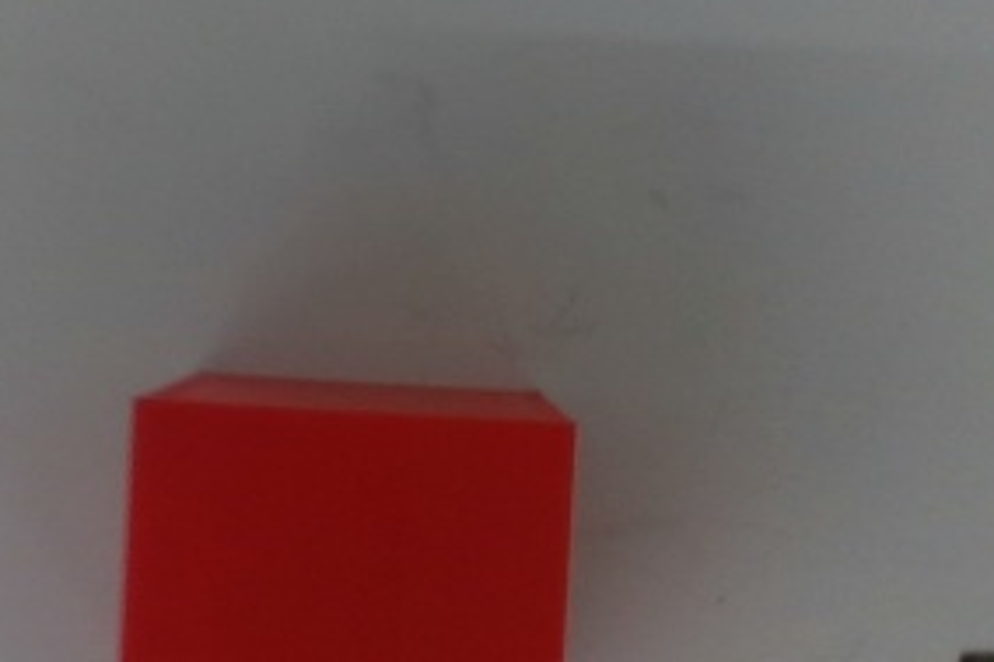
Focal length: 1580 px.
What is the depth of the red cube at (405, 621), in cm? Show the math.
True size ≈ 4.7 cm
Edges: (127, 606), (560, 630)
Size in pixels = √((560 − 127)² + (630 − 606)²) = 434 px
Depth = focal length × true size / size in pixels = 1580 × 4.7 / 434 = 17.1 cm
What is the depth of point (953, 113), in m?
0.228
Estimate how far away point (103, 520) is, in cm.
23.0
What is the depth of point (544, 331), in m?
0.229
